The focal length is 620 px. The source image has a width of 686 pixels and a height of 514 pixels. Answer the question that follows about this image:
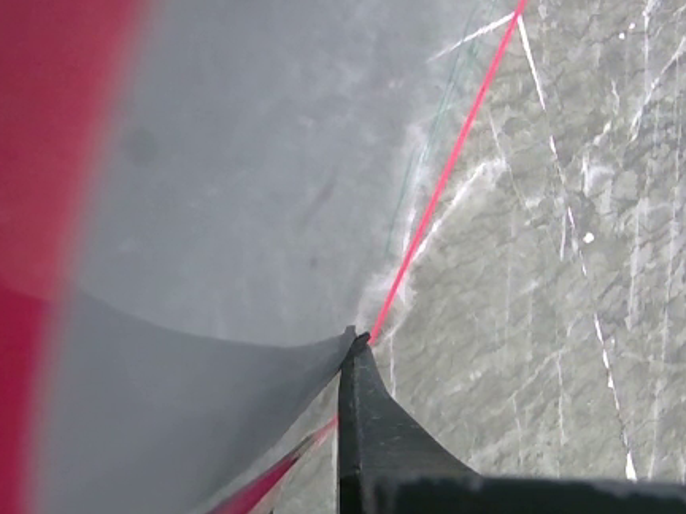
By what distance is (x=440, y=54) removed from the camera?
1.049ft

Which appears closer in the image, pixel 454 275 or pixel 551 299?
pixel 454 275

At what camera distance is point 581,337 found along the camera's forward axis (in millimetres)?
350

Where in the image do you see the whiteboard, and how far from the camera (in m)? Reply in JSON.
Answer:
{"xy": [270, 134], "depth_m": 0.276}

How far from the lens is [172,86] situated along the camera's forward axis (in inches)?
9.98

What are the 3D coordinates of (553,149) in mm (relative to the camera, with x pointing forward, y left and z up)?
(346, -116, 59)

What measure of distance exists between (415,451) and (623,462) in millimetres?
329

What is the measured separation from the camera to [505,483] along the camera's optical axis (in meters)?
0.035

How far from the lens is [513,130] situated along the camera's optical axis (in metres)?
0.337

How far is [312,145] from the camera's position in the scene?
0.286 m

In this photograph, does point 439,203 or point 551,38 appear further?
point 551,38

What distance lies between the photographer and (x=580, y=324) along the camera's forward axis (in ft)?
1.147

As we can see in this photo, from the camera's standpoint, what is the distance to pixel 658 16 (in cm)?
38.0

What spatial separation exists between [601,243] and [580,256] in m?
0.017

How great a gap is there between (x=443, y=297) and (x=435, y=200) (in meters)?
0.049

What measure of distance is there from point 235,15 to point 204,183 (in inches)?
2.95

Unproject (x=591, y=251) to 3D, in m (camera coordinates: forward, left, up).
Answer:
(0.354, -0.141, 0.003)
